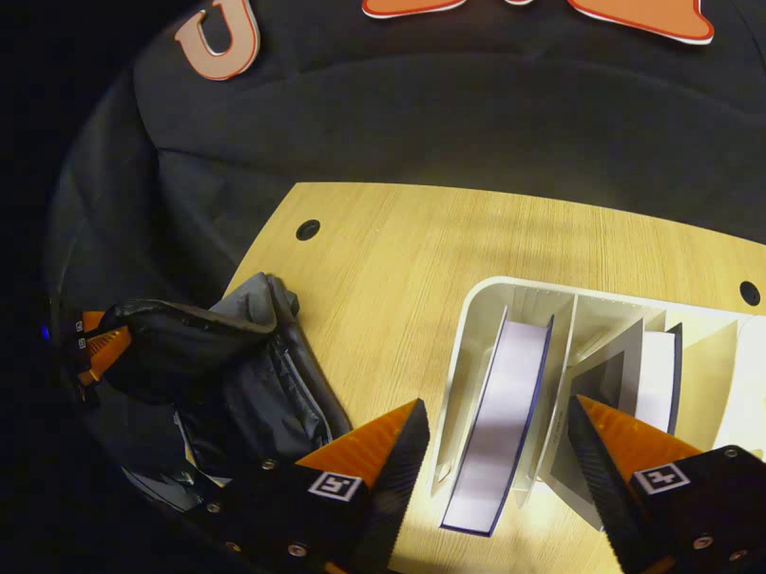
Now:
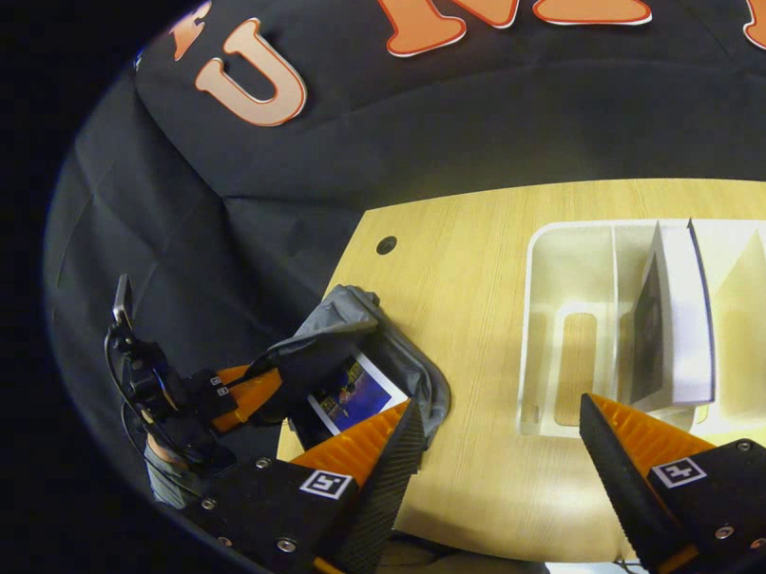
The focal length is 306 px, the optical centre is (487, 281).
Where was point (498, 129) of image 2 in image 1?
[464, 122]
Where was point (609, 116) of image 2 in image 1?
[600, 136]
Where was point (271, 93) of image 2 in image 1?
[226, 46]
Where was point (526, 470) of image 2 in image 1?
[435, 507]
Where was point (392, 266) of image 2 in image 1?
[309, 256]
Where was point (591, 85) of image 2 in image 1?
[595, 97]
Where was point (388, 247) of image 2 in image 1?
[309, 232]
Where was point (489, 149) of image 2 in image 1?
[447, 142]
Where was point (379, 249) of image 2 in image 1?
[300, 233]
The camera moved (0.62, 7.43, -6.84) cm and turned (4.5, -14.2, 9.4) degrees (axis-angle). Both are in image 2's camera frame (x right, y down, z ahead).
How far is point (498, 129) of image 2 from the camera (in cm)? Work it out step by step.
In image 1: (464, 122)
Lens distortion: too large to triangulate
Depth ≈ 48.0 cm
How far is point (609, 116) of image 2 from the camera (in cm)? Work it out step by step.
In image 1: (600, 136)
Lens distortion: too large to triangulate
Depth ≈ 40.7 cm
